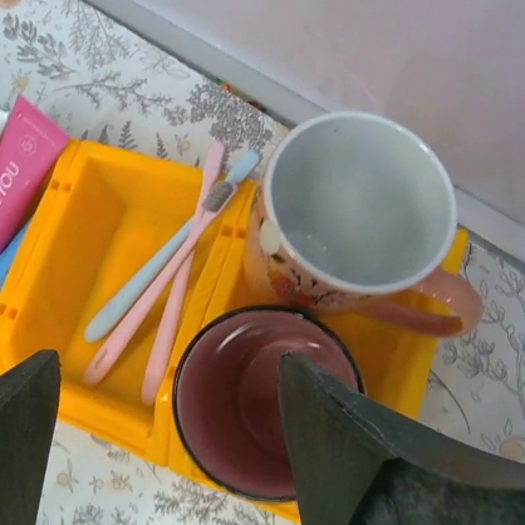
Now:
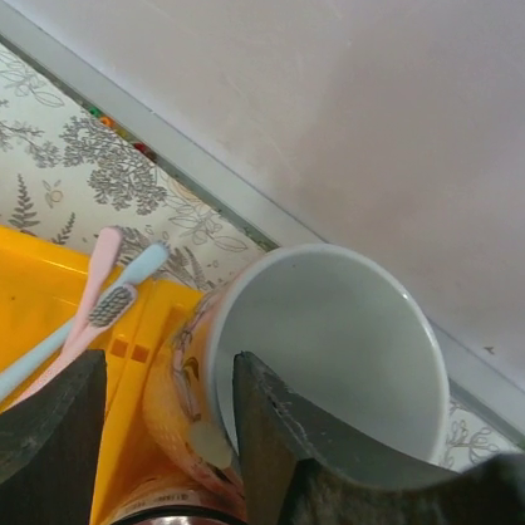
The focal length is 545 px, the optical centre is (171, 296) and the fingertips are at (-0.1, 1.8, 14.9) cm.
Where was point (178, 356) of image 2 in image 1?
[255, 219]
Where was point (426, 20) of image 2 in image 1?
out of view
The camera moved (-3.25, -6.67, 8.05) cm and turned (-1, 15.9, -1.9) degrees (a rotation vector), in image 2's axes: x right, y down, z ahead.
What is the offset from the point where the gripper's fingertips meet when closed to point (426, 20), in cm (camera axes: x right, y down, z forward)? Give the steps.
Match in image 1: out of view, so can't triangulate
Estimated depth ≈ 17.6 cm
Right of the camera ≈ 8.4 cm
Down from the camera ≈ -9.0 cm
Offset = (right, down, depth) - fingertips = (8.4, -9.0, 17.6) - (-0.1, 1.8, 14.9) = (8.5, -10.8, 2.7) cm
Between the fingers? no
